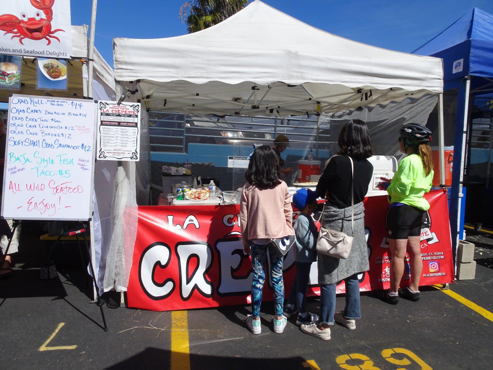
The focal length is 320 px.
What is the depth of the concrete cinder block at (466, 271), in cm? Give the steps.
Opposite edges: (472, 260), (472, 279)
Real size ≈ 24.3 cm
Apparent size = 279 − 260 = 19 px
Depth = focal length × real size ÷ apparent size = 320 × 24.3 ÷ 19 = 409.3 cm
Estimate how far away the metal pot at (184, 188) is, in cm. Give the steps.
Opposite edges: (171, 191), (191, 184)
Real size ≈ 30.4 cm
Apparent size = √((191 − 171)² + (191 − 184)²) = 21 px
Depth = focal length × real size ÷ apparent size = 320 × 30.4 ÷ 21 = 463.2 cm
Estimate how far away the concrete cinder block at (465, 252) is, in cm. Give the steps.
Opposite edges: (465, 240), (465, 262)
Real size ≈ 28.5 cm
Apparent size = 262 − 240 = 22 px
Depth = focal length × real size ÷ apparent size = 320 × 28.5 ÷ 22 = 414.5 cm
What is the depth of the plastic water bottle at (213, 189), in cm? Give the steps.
Opposite edges: (212, 180), (213, 199)
Real size ≈ 26.8 cm
Apparent size = √((213 − 212)² + (199 − 180)²) = 19 px
Depth = focal length × real size ÷ apparent size = 320 × 26.8 ÷ 19 = 451.4 cm
